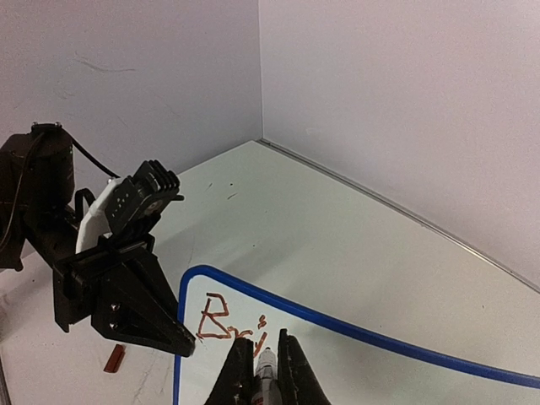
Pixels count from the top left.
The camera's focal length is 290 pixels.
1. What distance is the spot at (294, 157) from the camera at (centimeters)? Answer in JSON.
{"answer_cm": 68.8}
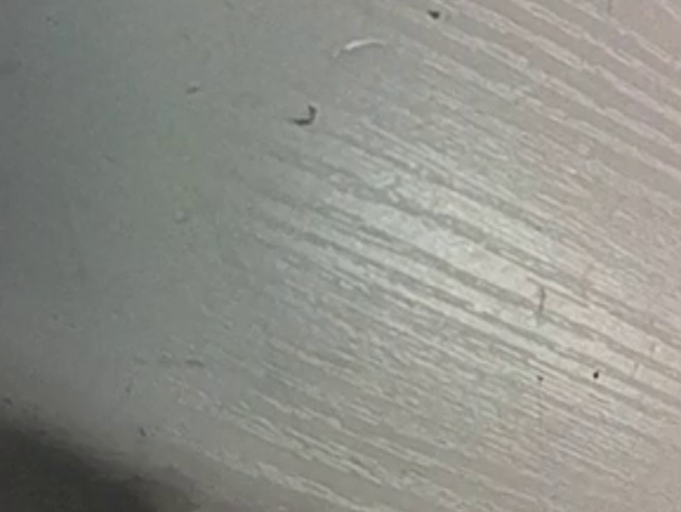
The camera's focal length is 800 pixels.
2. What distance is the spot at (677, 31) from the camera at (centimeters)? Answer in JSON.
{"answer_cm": 10.4}
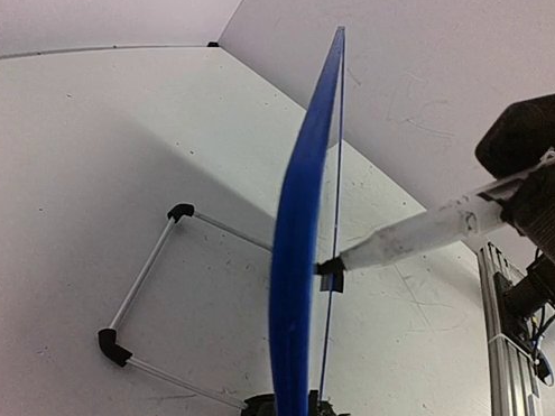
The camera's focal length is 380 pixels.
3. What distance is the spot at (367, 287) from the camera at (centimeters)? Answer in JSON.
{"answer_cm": 41.9}
